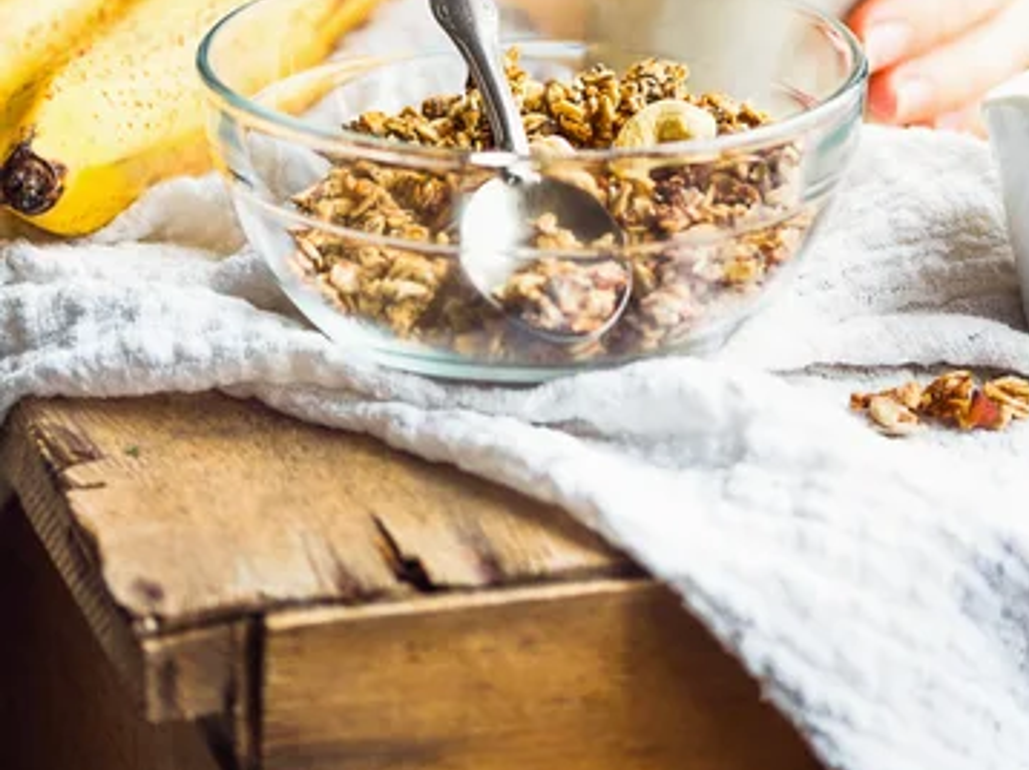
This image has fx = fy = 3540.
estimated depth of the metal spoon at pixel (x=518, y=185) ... 776 mm
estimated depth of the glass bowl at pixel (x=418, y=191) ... 788 mm
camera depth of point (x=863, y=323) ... 844 mm
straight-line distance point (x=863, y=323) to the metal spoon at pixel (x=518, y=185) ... 112 mm
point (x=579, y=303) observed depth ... 781 mm
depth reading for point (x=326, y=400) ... 794 mm
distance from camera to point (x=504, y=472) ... 768 mm
